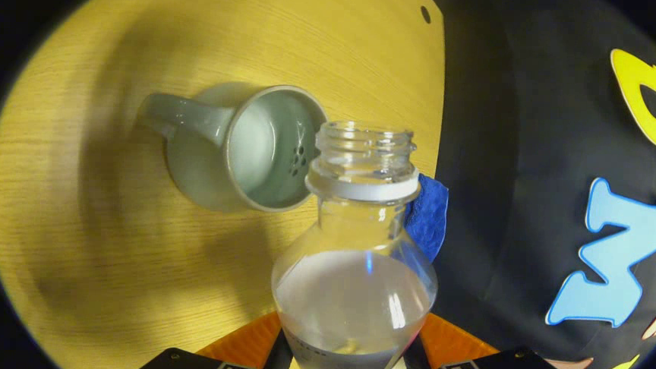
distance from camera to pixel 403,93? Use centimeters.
That's 33.6 centimeters.
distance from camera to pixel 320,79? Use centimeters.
That's 22.9 centimeters.
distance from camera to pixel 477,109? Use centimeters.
That's 39.4 centimeters.
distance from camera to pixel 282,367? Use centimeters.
That's 8.3 centimeters.
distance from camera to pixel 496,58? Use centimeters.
That's 34.8 centimeters.
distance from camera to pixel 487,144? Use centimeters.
That's 38.3 centimeters.
